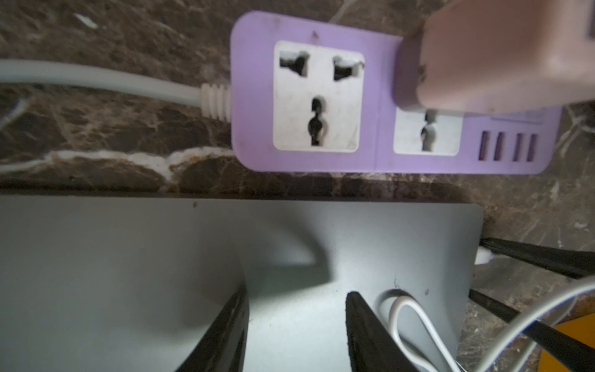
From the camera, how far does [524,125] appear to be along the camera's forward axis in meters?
0.10

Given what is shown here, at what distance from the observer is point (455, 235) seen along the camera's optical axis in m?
0.12

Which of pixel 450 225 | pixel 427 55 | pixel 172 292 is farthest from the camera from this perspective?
pixel 450 225

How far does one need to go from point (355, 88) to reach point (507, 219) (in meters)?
0.16

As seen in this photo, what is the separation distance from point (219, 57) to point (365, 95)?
66 mm

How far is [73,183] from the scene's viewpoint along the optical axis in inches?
3.46

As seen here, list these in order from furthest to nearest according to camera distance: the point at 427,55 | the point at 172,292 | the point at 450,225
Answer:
the point at 450,225
the point at 172,292
the point at 427,55

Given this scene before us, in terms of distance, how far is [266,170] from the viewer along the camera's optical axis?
7.5 cm

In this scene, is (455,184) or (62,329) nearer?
(62,329)

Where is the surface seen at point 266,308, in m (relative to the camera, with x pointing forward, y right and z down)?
(0.102, -0.014, 0.056)

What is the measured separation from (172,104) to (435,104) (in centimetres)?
10.3

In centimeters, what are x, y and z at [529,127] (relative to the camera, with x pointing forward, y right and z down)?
(10.0, 11.3, -2.7)

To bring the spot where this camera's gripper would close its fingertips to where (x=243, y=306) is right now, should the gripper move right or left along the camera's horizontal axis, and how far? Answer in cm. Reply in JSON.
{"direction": "left", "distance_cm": 2.1}

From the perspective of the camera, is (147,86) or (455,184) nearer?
(147,86)

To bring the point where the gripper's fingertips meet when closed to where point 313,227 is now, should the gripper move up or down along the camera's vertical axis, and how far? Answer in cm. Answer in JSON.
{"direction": "up", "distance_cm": 3.1}

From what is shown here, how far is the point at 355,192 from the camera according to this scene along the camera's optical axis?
0.12m

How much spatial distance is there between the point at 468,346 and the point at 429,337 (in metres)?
0.07

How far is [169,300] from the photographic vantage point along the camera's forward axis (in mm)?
91

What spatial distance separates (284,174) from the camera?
108 millimetres

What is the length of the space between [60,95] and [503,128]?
191mm

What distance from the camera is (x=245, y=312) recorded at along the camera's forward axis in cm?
9.2

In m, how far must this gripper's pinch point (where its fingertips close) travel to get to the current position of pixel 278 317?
0.02

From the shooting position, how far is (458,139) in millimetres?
92

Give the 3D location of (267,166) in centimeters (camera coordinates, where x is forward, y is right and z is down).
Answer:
(7.5, -1.0, -0.6)

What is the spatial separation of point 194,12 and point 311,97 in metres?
0.06

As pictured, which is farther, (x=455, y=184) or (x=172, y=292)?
(x=455, y=184)

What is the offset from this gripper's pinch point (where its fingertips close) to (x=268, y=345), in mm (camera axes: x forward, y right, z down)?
(10, -13, 25)
